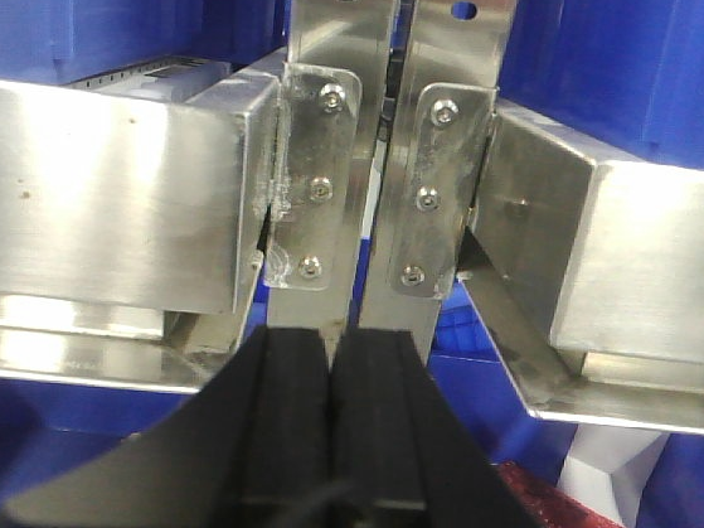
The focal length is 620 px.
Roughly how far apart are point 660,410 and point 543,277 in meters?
0.07

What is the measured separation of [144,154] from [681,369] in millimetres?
224

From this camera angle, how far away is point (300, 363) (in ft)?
0.34

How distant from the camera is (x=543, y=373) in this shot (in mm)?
265

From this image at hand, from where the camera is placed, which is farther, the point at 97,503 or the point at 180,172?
the point at 180,172

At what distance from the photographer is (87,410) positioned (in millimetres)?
819

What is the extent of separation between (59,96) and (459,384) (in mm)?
765

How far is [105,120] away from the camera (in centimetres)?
17.4

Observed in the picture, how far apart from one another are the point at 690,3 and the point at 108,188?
265 mm

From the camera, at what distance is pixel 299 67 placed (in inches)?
11.59

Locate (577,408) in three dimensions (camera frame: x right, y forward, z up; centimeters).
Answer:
(8.5, 24.5, -5.5)

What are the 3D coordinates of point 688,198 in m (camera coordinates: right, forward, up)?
(0.107, 0.205, 0.021)

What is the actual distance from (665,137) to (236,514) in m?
0.30

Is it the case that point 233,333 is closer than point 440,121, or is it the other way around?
point 233,333

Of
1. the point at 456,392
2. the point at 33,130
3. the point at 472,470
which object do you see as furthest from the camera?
the point at 456,392

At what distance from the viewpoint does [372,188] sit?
1.182ft

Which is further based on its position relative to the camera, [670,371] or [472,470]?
[670,371]

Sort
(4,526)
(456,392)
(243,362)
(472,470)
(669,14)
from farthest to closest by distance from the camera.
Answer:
1. (456,392)
2. (669,14)
3. (243,362)
4. (472,470)
5. (4,526)

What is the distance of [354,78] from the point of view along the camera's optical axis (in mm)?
296

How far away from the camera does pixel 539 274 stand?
9.51 inches

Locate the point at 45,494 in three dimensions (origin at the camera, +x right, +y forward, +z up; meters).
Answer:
(-0.030, 0.060, -0.022)

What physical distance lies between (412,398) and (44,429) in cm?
86.4

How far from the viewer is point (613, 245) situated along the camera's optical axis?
210 mm
